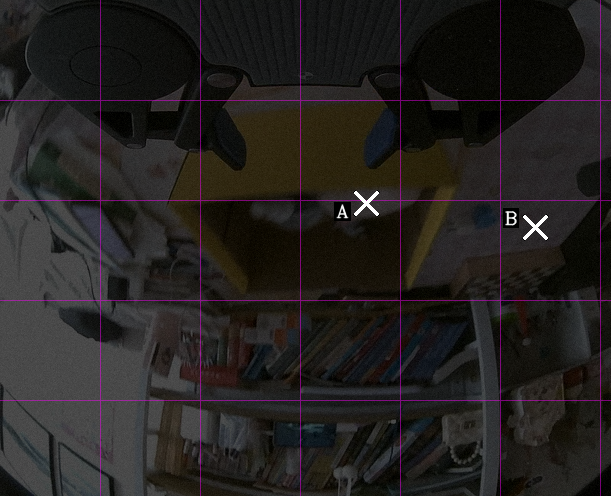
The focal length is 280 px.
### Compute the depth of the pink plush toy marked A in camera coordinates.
0.256 meters.

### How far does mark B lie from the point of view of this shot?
0.423 meters.

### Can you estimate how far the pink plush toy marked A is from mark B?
0.429 meters.

